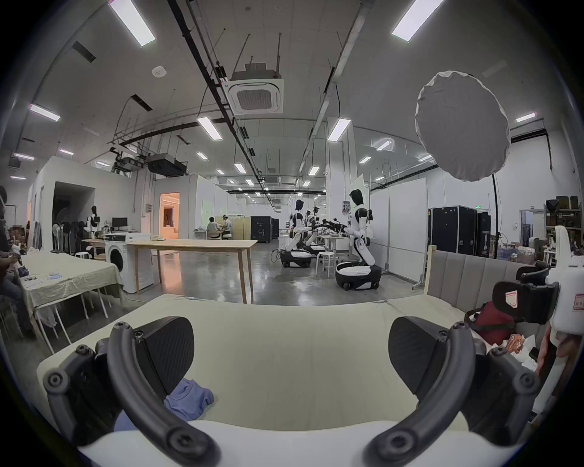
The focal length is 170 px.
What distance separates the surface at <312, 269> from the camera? Approximately 3.78 m.
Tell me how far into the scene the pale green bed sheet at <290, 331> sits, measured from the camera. Depth: 0.76 m.
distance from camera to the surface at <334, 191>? The camera is 5.88 m from the surface at <334, 191>.
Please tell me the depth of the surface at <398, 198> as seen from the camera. It's roughly 2.84 m from the lens.
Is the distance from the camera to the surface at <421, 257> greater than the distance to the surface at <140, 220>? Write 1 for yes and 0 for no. 0
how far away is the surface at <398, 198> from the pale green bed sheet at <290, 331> Around 3.13 m.
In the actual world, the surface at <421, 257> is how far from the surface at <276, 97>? I'd say 3.70 m.
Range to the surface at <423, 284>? Roughly 2.22 m.
